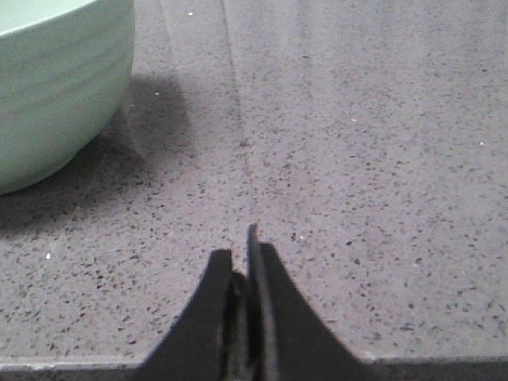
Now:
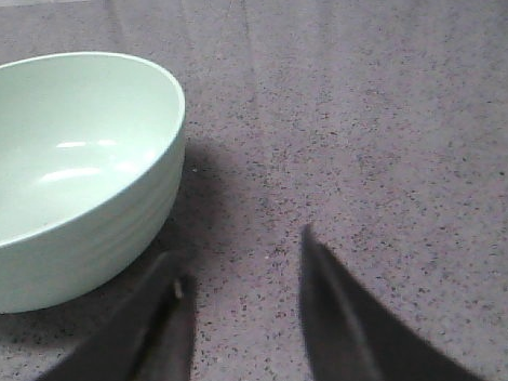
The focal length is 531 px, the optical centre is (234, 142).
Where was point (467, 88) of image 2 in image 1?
[445, 15]
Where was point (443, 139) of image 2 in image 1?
[421, 51]
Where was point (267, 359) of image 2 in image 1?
[225, 230]
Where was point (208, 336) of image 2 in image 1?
[159, 216]
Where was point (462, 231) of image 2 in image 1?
[443, 114]
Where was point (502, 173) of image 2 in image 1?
[484, 70]
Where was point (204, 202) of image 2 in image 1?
[165, 116]
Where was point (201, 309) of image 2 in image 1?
[154, 195]
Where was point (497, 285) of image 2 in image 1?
[485, 152]
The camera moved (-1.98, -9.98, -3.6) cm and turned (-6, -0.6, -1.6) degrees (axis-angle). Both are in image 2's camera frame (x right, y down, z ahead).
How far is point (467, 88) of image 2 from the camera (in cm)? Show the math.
Same point in image 1: (445, 15)
Lens distortion: small
Without the rotation = (445, 15) rotated by (6, 0.6, 1.6) degrees = (463, -40)
Shift in y = -40 - 88 = -128 px
Pixels from centre = -40 - 142 = -182 px
Depth = (focal length × move down - pixels from centre × move ahead) / shift = (531 × (-9.98) - (-182) × (-3.6)) / (-128) = (-5299.38 - 655.2) / (-128) = -5954.58 / (-128) = 46.5 cm
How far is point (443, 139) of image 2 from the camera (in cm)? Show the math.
Same point in image 1: (421, 51)
Lens distortion: small
Without the rotation = (421, 51) rotated by (6, 0.6, 1.6) degrees = (435, -2)
Shift in y = -2 - 139 = -141 px
Pixels from centre = -2 - 142 = -144 px
Depth = (focal length × move down - pixels from centre × move ahead) / shift = (531 × (-9.98) - (-144) × (-3.6)) / (-141) = (-5299.38 - 518.4) / (-141) = -5817.78 / (-141) = 41.3 cm
